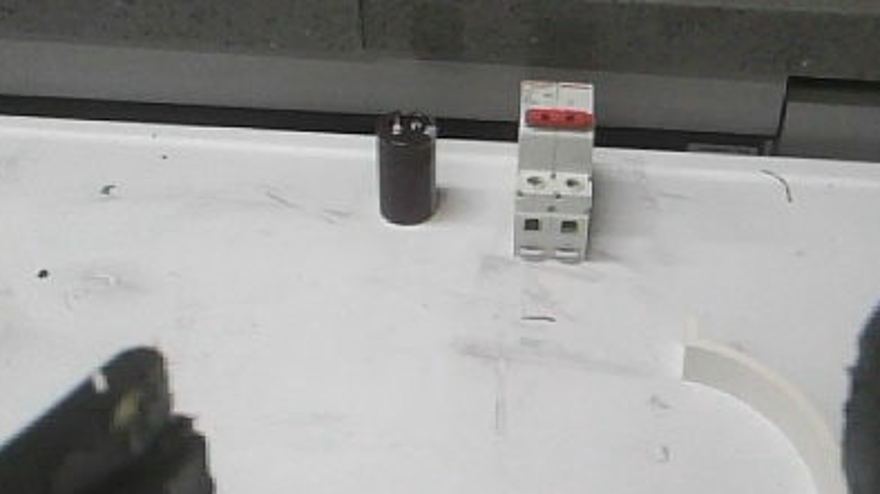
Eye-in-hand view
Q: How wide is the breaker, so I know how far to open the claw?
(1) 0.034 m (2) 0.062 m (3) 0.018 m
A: (1) 0.034 m
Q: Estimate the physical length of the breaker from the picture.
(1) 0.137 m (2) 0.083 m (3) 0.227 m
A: (2) 0.083 m
